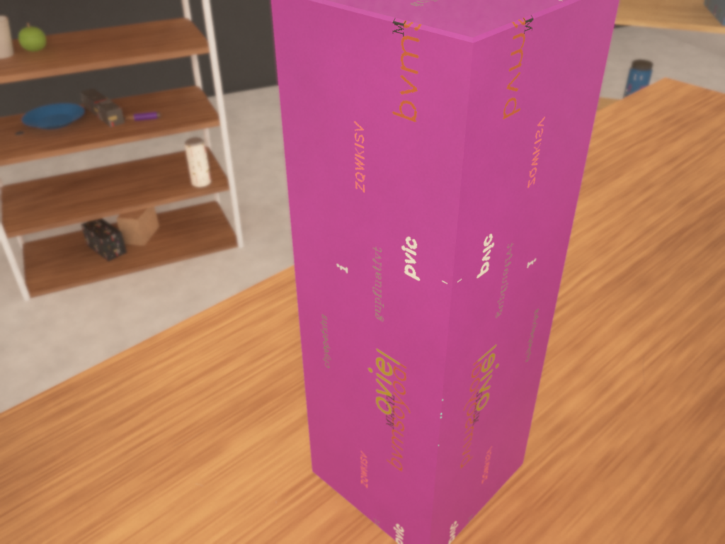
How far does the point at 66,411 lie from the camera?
13.03 inches

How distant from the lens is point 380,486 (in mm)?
260

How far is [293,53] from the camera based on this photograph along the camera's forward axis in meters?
0.18

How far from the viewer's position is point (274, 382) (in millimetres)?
345

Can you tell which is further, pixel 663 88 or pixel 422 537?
pixel 663 88

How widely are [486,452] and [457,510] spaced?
1.02 inches

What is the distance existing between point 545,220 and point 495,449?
0.338 ft

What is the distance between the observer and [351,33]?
0.540 feet

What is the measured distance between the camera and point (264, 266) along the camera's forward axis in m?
1.96

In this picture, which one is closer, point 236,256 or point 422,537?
point 422,537

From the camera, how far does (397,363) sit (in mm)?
214

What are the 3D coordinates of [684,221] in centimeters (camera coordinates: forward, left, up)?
(46.6, -22.5, 3.5)

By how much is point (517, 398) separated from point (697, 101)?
0.50m

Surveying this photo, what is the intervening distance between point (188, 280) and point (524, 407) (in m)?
1.73

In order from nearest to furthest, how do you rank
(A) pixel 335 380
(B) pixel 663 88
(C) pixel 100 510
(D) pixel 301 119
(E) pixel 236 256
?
(D) pixel 301 119 → (A) pixel 335 380 → (C) pixel 100 510 → (B) pixel 663 88 → (E) pixel 236 256

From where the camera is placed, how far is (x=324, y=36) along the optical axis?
172 mm

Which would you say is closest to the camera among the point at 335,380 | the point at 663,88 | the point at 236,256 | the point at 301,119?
the point at 301,119

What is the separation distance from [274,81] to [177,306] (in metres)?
1.61

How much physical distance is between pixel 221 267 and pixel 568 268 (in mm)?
1625

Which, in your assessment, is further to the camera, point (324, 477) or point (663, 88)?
point (663, 88)

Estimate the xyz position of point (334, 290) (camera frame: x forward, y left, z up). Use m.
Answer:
(0.221, 0.009, -0.006)

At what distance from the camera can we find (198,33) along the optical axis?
1.76 m

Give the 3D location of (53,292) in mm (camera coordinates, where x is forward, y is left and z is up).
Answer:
(1864, 862, -56)
